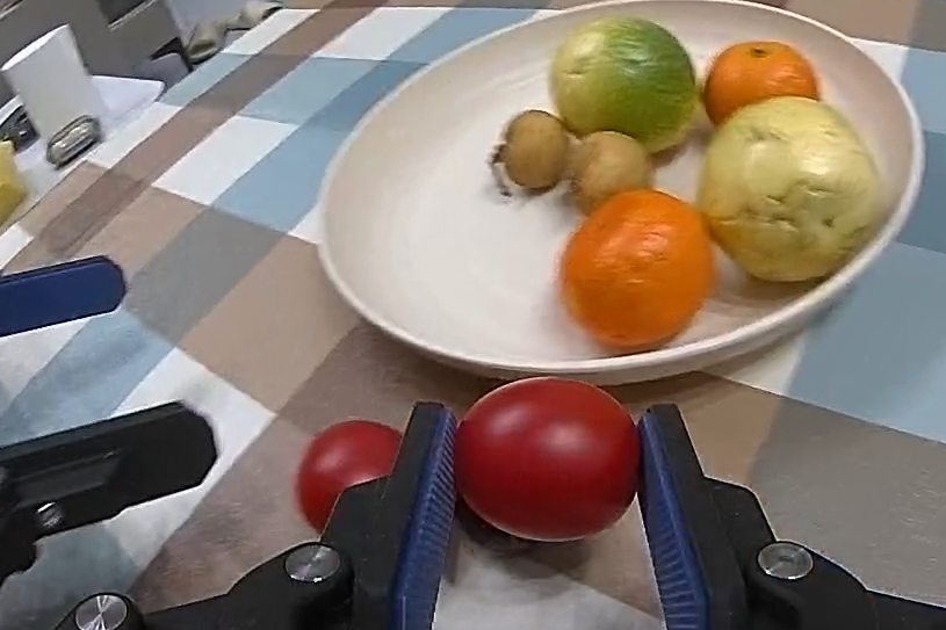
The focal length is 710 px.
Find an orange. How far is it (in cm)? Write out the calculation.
Pixel: (636, 261)
Endpoints: (594, 336), (682, 201)
Span in pixels = sqrt((682 - 594)^2 + (336 - 201)^2) = 161 px
Actual span: about 4.0 cm
Distance = focal length * actual span / span in pixels = 710 * 4.0 / 161 = 17.6 cm
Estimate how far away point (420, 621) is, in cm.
8.3
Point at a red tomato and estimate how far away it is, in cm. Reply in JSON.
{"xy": [546, 455], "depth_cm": 11.1}
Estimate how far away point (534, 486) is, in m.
0.111
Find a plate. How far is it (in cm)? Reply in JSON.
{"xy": [449, 261], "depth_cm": 23.2}
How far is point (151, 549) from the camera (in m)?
0.173
